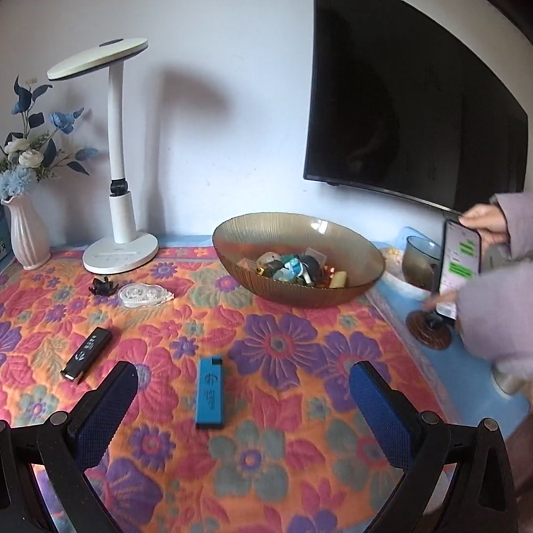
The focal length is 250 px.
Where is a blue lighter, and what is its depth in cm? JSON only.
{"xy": [210, 392], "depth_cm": 22.0}
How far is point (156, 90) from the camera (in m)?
0.38
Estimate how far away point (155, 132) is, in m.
0.43
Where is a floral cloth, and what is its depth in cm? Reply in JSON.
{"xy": [280, 340], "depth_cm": 29.7}
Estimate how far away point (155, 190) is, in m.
0.51
